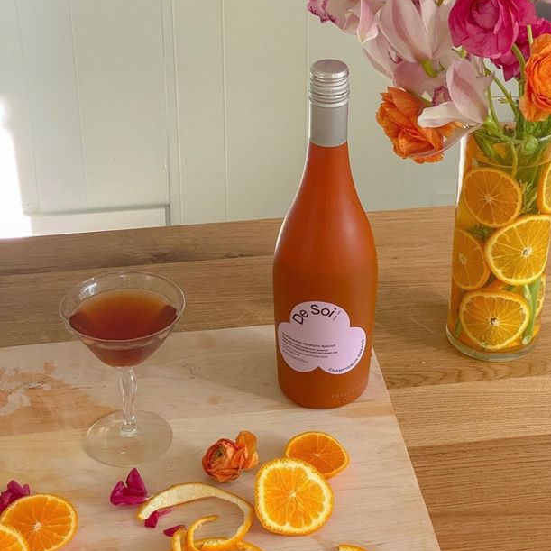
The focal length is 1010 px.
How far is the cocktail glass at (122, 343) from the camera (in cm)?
102.4
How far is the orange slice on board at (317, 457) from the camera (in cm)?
98.8
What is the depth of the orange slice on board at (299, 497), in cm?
92.3
